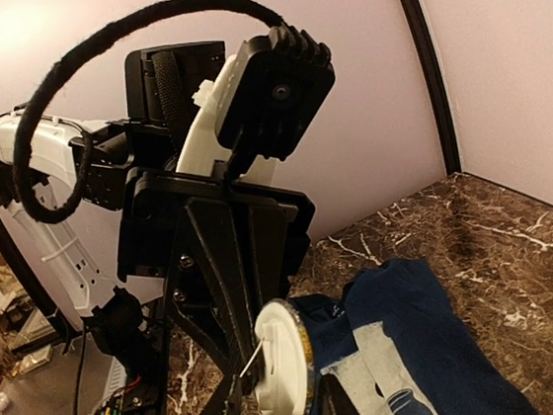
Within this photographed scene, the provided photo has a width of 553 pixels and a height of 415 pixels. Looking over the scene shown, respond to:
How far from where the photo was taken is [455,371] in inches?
11.26

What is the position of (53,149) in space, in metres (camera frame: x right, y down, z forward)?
(-0.207, -0.055, 0.266)

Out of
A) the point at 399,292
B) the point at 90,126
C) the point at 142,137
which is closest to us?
the point at 142,137

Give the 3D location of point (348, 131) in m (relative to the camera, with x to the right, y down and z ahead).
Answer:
(0.149, -0.158, 0.687)

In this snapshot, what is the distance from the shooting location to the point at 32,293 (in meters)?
0.607

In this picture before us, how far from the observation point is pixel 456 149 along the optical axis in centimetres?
72.9

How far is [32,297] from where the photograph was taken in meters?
0.608

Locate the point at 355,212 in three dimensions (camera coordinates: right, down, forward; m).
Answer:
(0.175, 0.012, 0.744)

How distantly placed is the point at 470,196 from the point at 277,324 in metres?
0.638

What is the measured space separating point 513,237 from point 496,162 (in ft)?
0.787

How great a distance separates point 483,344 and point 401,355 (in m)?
0.110

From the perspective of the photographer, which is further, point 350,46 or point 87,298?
point 350,46

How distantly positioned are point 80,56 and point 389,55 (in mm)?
704

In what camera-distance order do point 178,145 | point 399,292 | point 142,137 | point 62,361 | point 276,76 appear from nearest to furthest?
1. point 276,76
2. point 178,145
3. point 142,137
4. point 399,292
5. point 62,361

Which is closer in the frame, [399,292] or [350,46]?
[399,292]

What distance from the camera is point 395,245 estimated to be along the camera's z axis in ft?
1.846

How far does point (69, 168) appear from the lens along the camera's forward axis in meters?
0.261

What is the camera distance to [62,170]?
0.881ft

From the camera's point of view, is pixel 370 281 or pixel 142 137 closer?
pixel 142 137

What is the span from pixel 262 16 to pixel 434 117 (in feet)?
2.393

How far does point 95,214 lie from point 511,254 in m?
0.747

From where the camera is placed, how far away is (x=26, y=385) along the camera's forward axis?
0.533 metres

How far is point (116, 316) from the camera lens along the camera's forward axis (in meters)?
0.431
